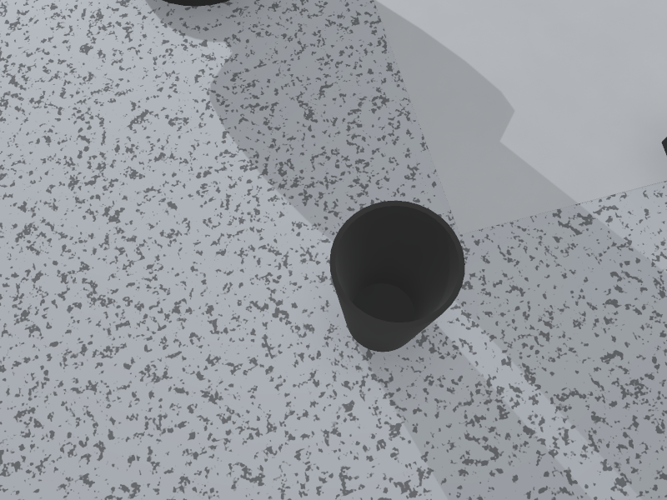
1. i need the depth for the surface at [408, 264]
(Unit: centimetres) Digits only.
41.4
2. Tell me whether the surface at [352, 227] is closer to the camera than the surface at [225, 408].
Yes.
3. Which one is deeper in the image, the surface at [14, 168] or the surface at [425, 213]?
surface at [14, 168]
